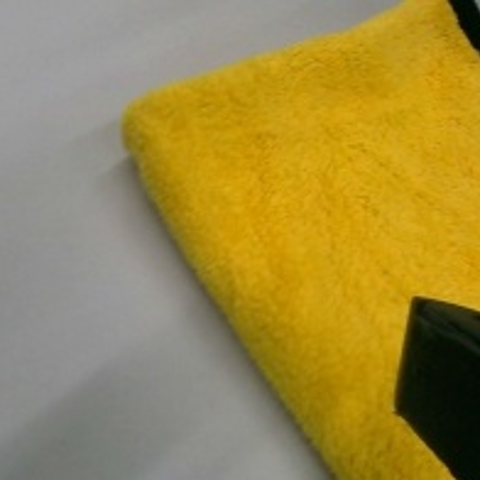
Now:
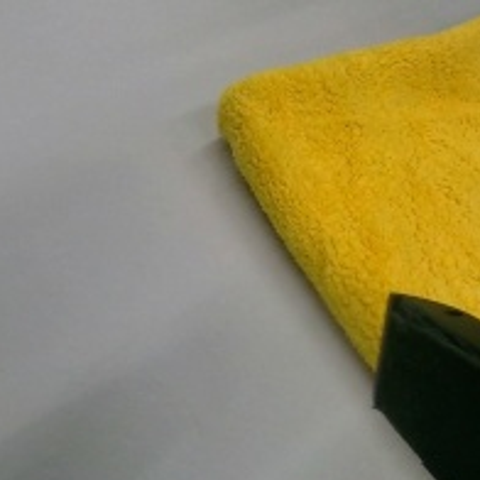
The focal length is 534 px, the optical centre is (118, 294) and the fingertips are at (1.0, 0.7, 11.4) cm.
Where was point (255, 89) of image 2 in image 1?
[158, 106]
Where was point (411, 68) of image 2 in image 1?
[324, 68]
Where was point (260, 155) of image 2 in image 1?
[165, 179]
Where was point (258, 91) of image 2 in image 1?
[161, 109]
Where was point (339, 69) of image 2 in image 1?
[247, 77]
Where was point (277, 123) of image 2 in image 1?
[183, 142]
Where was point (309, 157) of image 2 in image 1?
[218, 177]
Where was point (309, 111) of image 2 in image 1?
[217, 125]
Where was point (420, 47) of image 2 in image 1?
[331, 45]
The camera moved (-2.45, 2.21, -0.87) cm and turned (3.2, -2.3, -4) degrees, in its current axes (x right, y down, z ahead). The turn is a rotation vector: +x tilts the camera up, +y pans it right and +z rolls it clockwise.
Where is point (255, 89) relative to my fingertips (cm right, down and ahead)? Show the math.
Match in image 1: (158, 106)
Lens distortion: small
With the camera's turn undone = (158, 106) rotated by (-3.2, 2.3, 4) degrees = (191, 142)
Disparity in x = 191 − 255 = -64 px
Pixels from centre = 191 − 118 = 73 px
Depth = (focal length × move right − pixels from centre × move ahead) ÷ disparity = (534 × (-2.45) − 73 × (-0.87)) ÷ (-64) = (-1308.3 − (-63.51)) ÷ (-64) = -1244.79 ÷ (-64) = 19.4 cm
Right of the camera = (x − centre x) × depth ÷ focal length = (255 − 118) × 19.4 ÷ 534 = 5.0 cm
Down from the camera = (y − centre y) × depth ÷ focal length = (89 − 294) × 19.4 ÷ 534 = -7.4 cm
Offset = (right, down, depth) − fingertips = (5.0, -7.4, 19.4) − (1.0, 0.7, 11.4) = (4.0, -8.1, 8.0) cm
Would closing now pinch that exact spot? no
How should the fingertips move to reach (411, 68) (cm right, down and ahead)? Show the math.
Match in image 1: (324, 68)
Lens distortion: small
With the camera's turn undone = (324, 68) rotated by (-3.2, 2.3, 4) degrees = (359, 114)
Disparity in x = 359 − 411 = -52 px
Pixels from centre = 359 − 118 = 241 px
Depth = (focal length × move right − pixels from centre × move ahead) ÷ disparity = (534 × (-2.45) − 241 × (-0.87)) ÷ (-52) = (-1308.3 − (-209.67)) ÷ (-52) = -1098.63 ÷ (-52) = 21.1 cm
Right of the camera ≈ 11.7 cm
Down from the camera ≈ -9.1 cm
Offset = (right, down, depth) − fingertips = (11.7, -9.1, 21.1) − (1.0, 0.7, 11.4) = (10.7, -9.8, 9.7) cm
Would closing now pinch that exact spot? no
